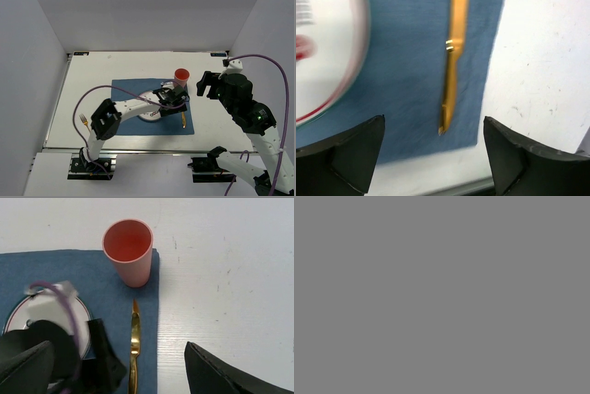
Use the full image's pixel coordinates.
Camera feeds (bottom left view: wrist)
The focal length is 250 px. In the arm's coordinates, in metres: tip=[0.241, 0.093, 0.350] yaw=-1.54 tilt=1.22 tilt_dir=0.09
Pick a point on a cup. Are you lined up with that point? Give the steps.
Cup: pixel (128, 251)
Where the gripper would land if lowered vertically: (155, 386)
Gap right in the picture ≈ -0.042 m
Gap up in the picture ≈ 0.255 m
Picture right, in the arm's axes = (cos(yaw), sin(yaw)) = (cos(-1.54), sin(-1.54)) = (0.031, -1.000)
Picture up, in the arm's axes = (-sin(yaw), cos(yaw)) = (1.000, 0.031)
Move = gap right × picture right + gap up × picture up = -0.042 × (0.031, -1.000) + 0.255 × (1.000, 0.031) = (0.254, 0.050) m
Target = tip + move = (0.241, 0.093) + (0.254, 0.050) = (0.495, 0.143) m
Length of the move = √(0.254² + 0.050²) = 0.259 m
Lined up (within 0.02 m)? 0.259 ≥ 0.02, so no
